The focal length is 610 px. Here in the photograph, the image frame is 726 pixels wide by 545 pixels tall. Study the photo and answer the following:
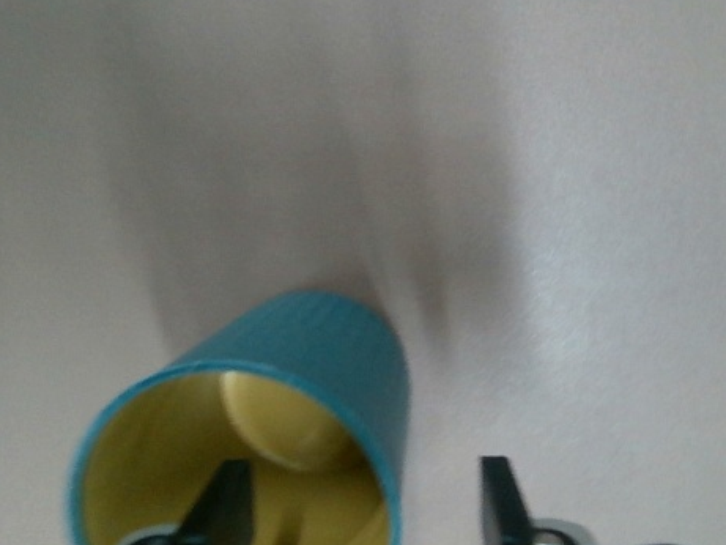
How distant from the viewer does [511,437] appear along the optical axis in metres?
0.22

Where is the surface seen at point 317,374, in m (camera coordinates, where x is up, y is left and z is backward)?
(-0.023, 0.010, -0.140)

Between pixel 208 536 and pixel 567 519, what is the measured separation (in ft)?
0.50

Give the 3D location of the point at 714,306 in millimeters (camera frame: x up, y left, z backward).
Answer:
(-12, -124, -206)

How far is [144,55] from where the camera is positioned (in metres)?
0.22

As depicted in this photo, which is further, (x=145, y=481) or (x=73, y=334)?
(x=73, y=334)

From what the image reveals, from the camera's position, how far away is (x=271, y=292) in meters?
0.23

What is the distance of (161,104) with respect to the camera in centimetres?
22.1

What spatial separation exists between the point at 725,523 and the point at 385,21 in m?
0.22

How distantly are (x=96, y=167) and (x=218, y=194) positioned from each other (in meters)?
0.05

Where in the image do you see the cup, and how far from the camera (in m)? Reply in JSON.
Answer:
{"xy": [322, 353], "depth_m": 0.155}

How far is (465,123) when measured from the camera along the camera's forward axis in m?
0.21

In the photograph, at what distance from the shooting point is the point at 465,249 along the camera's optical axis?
0.21 m

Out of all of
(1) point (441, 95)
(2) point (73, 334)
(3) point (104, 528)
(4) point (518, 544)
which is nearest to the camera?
(4) point (518, 544)

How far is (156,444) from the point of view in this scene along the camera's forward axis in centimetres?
18.7

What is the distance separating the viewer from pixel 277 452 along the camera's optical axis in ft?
0.75

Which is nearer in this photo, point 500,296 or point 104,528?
point 104,528

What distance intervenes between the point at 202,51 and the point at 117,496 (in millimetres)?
146
